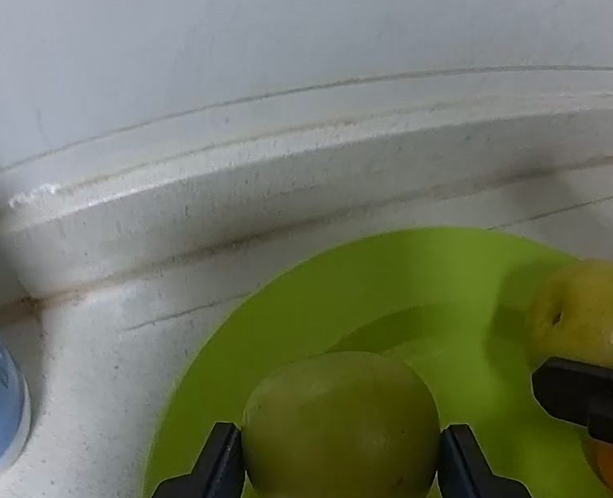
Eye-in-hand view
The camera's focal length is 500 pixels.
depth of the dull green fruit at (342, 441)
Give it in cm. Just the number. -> 10
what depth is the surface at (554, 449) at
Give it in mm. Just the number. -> 153
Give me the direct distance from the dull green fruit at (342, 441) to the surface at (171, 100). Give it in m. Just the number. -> 0.14
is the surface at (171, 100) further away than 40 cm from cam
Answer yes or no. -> no
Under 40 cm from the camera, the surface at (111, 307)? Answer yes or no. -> yes
